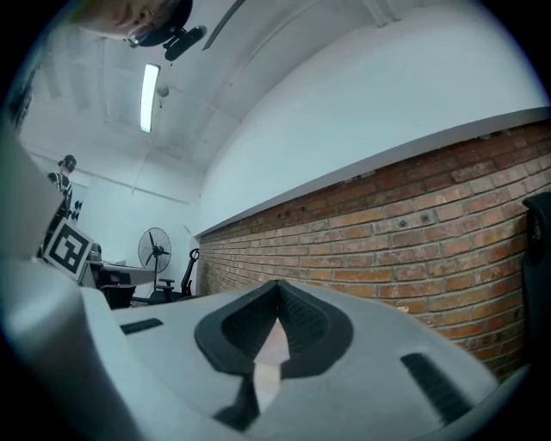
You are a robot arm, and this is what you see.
how far is the surface at (231, 101) from the surface at (289, 209) in real life
~1.91 m
Depth estimate for the surface at (167, 152), please.
~2.27 m
Estimate, in the real 3D scene, the distance from the surface at (242, 125) to the surface at (386, 257).
~2.27 m
distance from camera to the surface at (182, 201)?
~2.46 m
What's the distance between the surface at (167, 152) and the surface at (182, 201)?
~1.26 m
Estimate the distance from the camera to the surface at (386, 257).
~0.38 m
Where along the depth axis is the surface at (231, 101), counting from the camera?
~1.44 m
Which is the more distant of the surface at (289, 209) and the surface at (388, 155)?
the surface at (289, 209)
